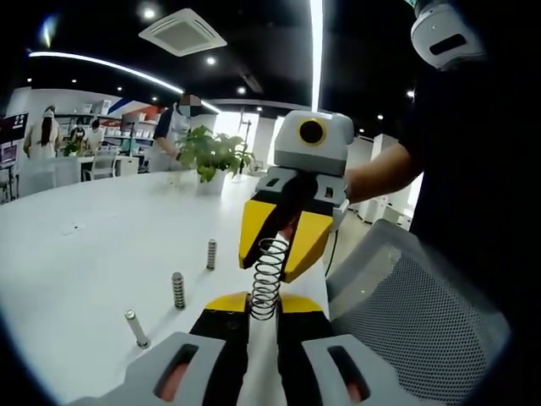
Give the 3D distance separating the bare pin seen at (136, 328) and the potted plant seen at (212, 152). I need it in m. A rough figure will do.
0.79
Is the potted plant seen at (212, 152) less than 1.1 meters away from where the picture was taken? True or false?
True
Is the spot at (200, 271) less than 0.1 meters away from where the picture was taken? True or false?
False
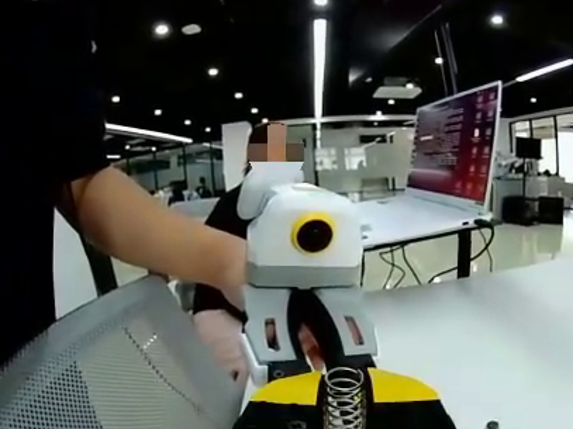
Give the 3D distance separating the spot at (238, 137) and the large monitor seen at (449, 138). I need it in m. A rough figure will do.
5.15
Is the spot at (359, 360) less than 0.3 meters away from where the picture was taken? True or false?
True
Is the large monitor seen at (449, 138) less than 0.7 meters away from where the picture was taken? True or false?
True
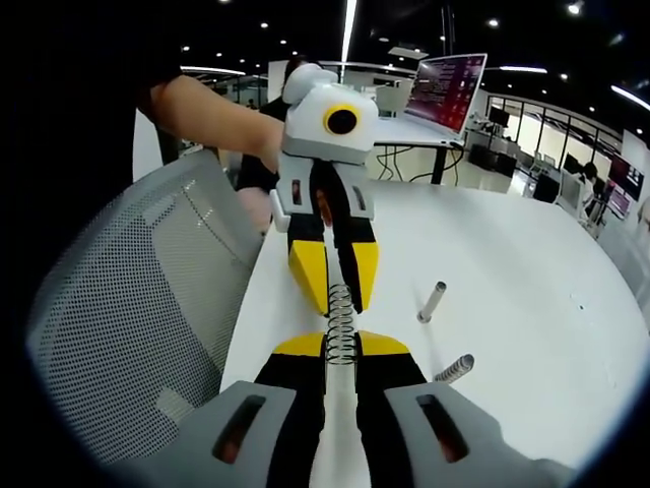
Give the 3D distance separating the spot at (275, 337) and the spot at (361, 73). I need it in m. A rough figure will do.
6.17
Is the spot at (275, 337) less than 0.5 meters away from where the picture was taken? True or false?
True
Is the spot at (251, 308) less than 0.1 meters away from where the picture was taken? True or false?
False
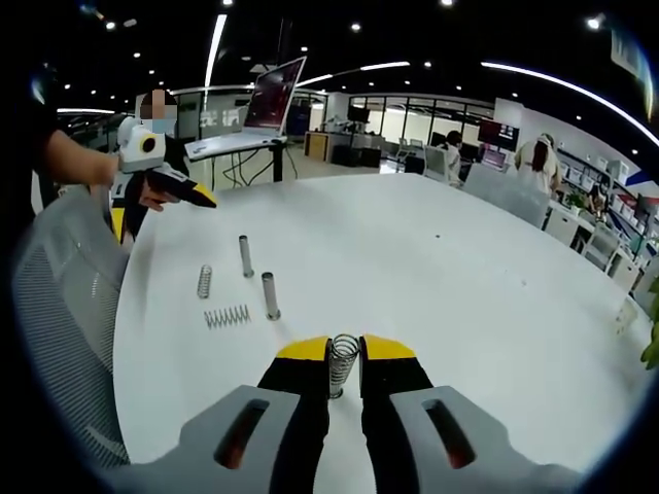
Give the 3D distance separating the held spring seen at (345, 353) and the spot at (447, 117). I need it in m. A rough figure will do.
6.29
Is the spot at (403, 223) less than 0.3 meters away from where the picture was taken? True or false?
False
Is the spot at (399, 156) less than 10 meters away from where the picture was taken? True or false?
True
